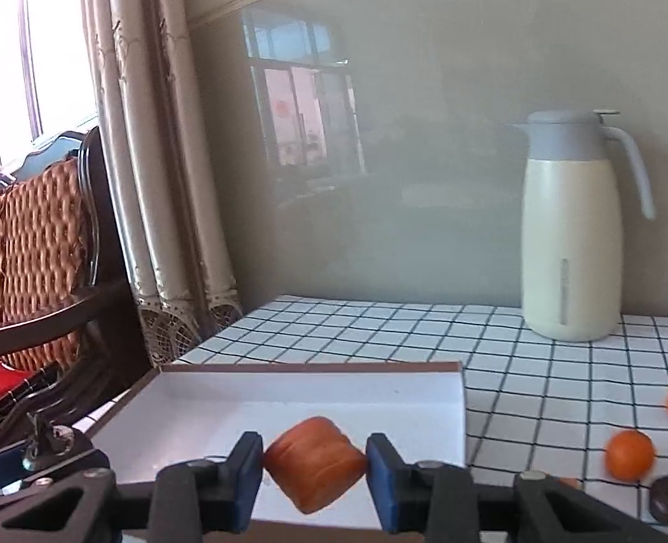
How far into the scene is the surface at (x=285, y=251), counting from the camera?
32.7 in
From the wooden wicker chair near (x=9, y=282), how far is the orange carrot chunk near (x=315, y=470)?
50.8 in
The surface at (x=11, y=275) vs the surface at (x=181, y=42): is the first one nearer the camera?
no
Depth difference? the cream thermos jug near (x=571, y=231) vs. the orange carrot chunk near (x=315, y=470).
14.3 in
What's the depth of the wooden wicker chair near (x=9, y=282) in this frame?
42.2 in
